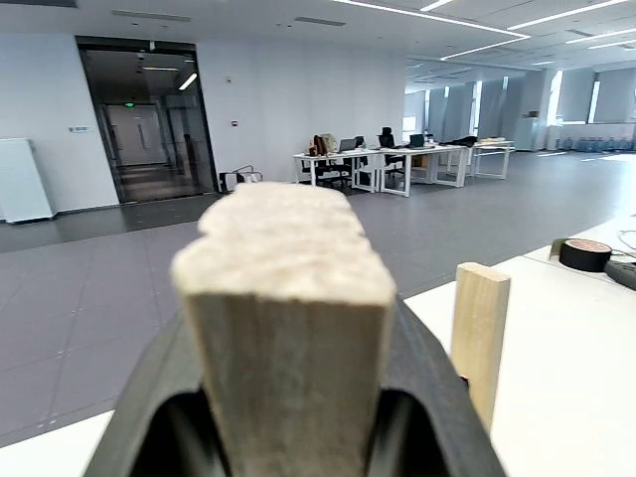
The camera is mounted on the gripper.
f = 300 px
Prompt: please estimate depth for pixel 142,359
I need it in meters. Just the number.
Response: 0.064

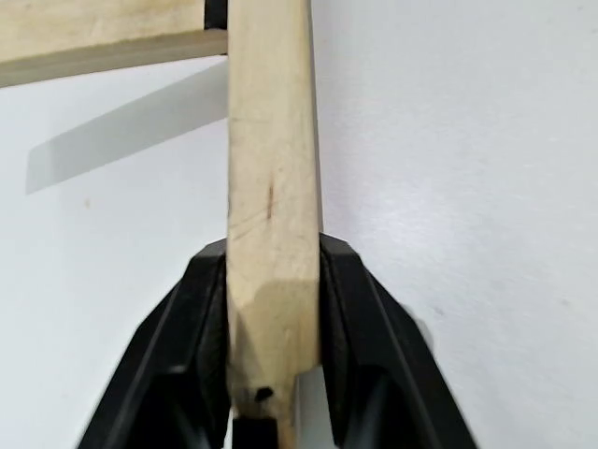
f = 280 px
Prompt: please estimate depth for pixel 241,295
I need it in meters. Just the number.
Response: 0.069

